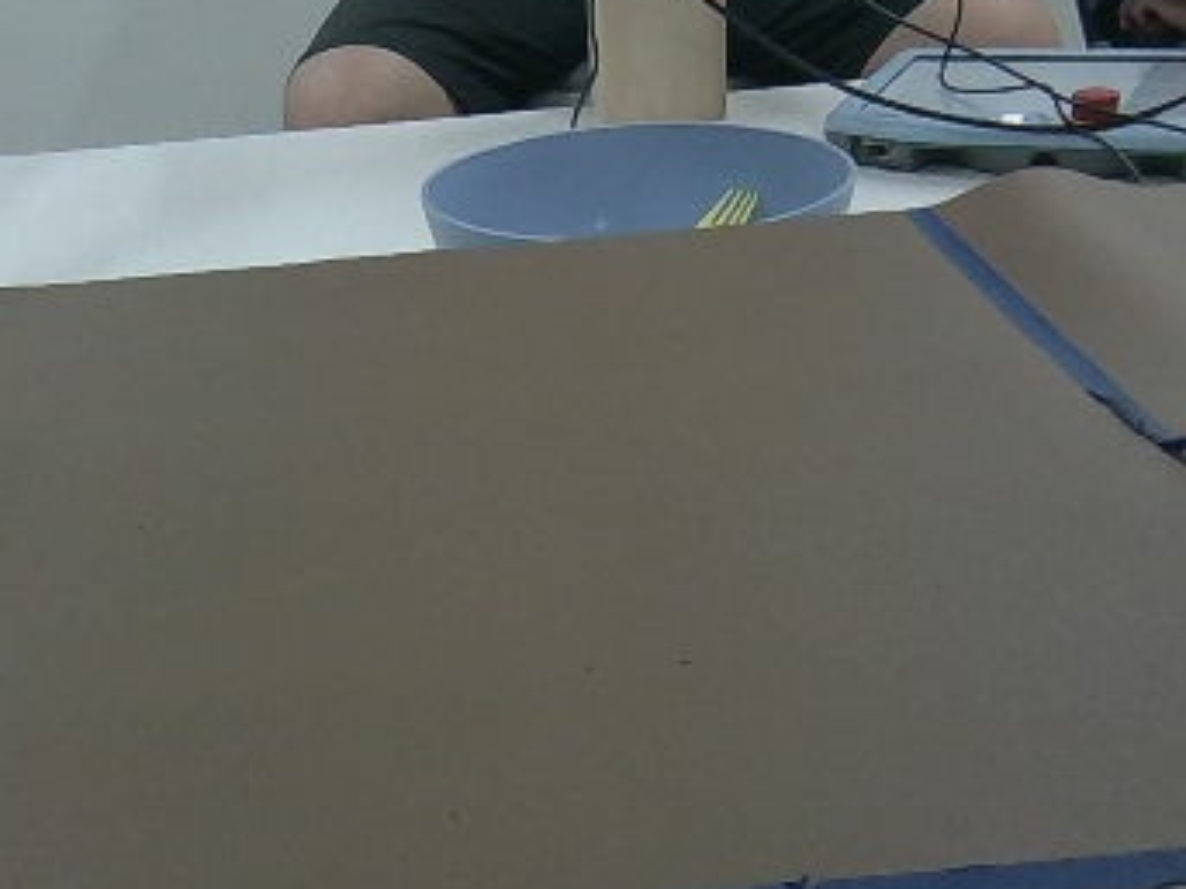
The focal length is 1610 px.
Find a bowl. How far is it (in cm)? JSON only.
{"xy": [613, 178], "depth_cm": 81.1}
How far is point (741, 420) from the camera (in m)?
0.474
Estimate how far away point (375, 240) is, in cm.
100.8
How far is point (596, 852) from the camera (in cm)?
30.6
